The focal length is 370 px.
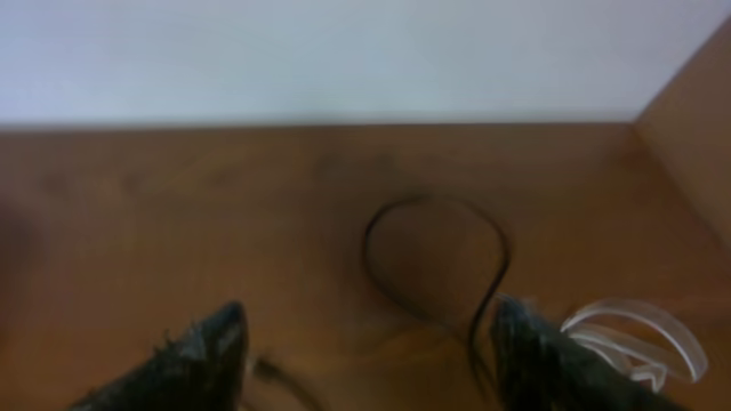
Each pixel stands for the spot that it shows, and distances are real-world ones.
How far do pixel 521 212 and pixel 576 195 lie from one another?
0.095m

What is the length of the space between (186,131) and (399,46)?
307 millimetres

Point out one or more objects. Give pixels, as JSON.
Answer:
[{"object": "white cable", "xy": [628, 305]}]

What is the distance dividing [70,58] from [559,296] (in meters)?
0.633

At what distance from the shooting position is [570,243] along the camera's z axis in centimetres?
46.9

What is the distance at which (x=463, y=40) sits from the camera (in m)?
0.472

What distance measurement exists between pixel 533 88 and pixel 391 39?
242 millimetres

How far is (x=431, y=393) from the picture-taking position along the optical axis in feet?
1.169

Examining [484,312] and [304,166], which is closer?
[484,312]

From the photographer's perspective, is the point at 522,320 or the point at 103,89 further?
the point at 103,89

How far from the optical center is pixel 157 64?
0.450 meters

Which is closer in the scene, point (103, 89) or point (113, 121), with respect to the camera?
point (103, 89)

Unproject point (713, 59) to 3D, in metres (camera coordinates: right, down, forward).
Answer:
(0.491, -0.201, 0.515)

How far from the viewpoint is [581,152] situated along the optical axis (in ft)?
1.852

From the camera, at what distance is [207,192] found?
45.6cm

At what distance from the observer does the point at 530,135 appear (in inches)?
22.54

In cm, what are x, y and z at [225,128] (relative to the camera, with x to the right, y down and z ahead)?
(-19.1, -10.5, 51.6)

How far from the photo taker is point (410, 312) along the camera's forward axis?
1.309 feet
